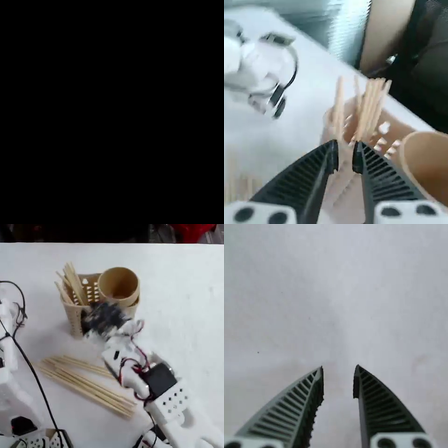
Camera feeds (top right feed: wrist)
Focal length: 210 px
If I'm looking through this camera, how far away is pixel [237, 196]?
26.6 cm.
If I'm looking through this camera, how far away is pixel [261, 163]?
29.7 cm.
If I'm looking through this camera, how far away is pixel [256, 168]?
29.1 cm.
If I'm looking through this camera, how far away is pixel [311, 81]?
42.6 cm.
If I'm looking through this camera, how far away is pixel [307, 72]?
43.9 cm.
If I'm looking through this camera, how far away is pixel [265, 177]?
28.8 cm.
